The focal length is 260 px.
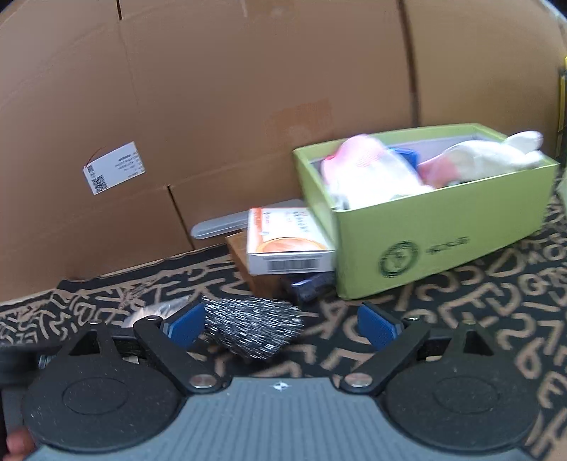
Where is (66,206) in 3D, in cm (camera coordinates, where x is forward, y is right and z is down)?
(27.1, -29.0, -4.7)

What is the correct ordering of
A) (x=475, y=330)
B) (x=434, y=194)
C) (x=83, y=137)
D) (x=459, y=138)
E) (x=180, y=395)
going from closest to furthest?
(x=180, y=395) → (x=475, y=330) → (x=434, y=194) → (x=83, y=137) → (x=459, y=138)

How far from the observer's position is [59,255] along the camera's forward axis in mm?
301

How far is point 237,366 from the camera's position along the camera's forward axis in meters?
0.180

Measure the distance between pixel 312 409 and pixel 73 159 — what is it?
0.358 m

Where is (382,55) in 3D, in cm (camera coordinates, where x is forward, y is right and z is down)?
(25.5, 13.0, -23.5)

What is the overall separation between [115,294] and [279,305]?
225 millimetres

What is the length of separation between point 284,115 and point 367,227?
18.0 centimetres

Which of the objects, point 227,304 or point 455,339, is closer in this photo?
point 455,339

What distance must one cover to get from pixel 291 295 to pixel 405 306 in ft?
0.322

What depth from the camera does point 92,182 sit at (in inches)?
10.48

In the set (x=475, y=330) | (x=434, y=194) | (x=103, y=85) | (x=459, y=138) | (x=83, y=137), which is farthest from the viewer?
(x=459, y=138)

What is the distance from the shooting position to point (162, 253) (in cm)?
33.8

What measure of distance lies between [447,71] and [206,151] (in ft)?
1.176

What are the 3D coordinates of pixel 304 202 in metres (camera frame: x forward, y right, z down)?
(0.325, 0.031, -0.048)

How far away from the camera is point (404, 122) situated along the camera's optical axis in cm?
30.8

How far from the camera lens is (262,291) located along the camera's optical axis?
0.759 feet

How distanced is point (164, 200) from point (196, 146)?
3.07 inches

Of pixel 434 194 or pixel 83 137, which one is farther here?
pixel 83 137

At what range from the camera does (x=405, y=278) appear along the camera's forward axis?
20.9 cm

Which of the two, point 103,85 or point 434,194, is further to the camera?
point 103,85

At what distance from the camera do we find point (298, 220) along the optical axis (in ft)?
0.866

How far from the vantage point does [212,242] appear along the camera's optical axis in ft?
1.125
